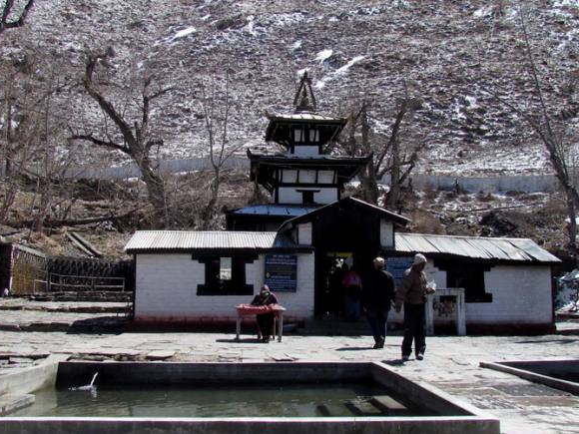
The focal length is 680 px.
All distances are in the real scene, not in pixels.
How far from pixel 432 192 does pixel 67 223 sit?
109ft

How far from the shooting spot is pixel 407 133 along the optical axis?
65.1 m

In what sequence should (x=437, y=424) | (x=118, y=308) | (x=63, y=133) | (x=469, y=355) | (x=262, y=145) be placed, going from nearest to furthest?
(x=437, y=424) < (x=469, y=355) < (x=118, y=308) < (x=63, y=133) < (x=262, y=145)

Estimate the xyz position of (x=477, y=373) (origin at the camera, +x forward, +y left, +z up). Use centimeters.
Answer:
(923, -254, -212)

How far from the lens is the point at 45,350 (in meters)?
11.3

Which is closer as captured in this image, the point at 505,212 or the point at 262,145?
the point at 505,212

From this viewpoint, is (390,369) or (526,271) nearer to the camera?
(390,369)

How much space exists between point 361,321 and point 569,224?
26273 millimetres

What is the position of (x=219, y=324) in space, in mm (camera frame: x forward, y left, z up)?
(17398, 1803, -2760)

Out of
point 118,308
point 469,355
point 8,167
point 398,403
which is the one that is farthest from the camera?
point 8,167

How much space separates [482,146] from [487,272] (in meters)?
63.2

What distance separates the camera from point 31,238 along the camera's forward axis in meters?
35.3

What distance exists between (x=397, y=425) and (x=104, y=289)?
2715 centimetres

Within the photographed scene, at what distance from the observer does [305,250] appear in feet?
59.3

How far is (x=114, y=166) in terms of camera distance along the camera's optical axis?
6452cm

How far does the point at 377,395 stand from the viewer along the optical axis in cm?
864

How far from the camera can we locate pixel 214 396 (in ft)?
28.6

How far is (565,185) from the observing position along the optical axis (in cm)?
2874

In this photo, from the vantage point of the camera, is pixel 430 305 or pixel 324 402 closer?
pixel 324 402

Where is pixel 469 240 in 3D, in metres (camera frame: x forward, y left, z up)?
(19.98, -5.27, -0.70)

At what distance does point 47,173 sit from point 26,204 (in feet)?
41.0

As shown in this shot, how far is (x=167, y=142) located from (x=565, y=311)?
51206mm

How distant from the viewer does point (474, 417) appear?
18.8ft
